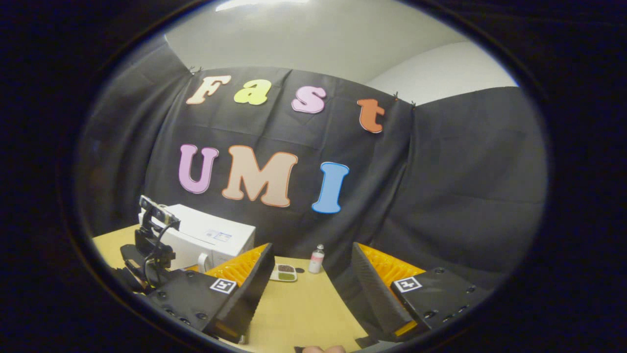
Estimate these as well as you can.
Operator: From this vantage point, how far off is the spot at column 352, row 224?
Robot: 87.4 cm
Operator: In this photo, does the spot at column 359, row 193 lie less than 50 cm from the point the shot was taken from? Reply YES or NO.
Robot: NO
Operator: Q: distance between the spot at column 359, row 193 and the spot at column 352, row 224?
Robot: 20.9 cm
